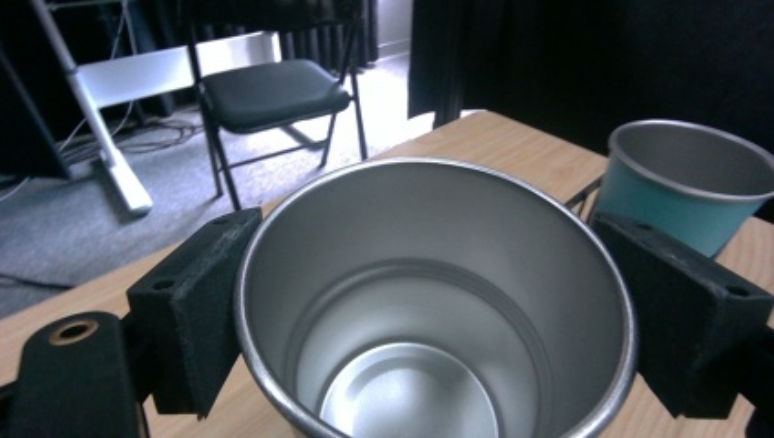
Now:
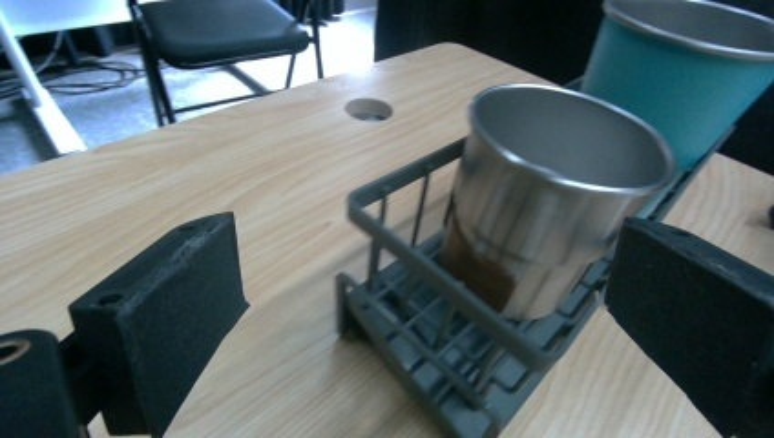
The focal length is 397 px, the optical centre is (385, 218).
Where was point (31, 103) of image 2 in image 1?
[108, 163]
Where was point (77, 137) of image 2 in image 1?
[145, 193]
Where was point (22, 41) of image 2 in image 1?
[102, 110]
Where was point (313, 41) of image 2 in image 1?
[353, 98]
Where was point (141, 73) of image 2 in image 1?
[197, 130]
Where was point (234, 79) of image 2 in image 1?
[282, 133]
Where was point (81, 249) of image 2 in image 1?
hidden
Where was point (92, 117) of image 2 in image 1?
[156, 173]
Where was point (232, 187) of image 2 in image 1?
hidden
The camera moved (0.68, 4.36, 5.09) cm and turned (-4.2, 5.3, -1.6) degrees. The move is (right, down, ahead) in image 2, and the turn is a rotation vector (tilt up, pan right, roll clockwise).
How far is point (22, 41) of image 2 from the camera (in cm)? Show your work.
Same point in image 1: (102, 110)
Lens distortion: small
With the camera's turn undone = (102, 110) rotated by (4.2, -5.3, 1.6) degrees = (38, 59)
Disparity in y = 59 - 41 = 18 px
Pixels from centre = 59 - 218 = -159 px
Depth = (focal length * move down - pixels from centre * move ahead) / disparity = (397 * 4.36 - (-159) * 5.09) / 18 = (1730.92 - (-809.31)) / 18 = 2540.23 / 18 = 141.1 cm
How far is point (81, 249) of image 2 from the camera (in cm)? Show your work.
Same point in image 1: hidden, so can't triangulate
Depth by eye: about 24.5 cm
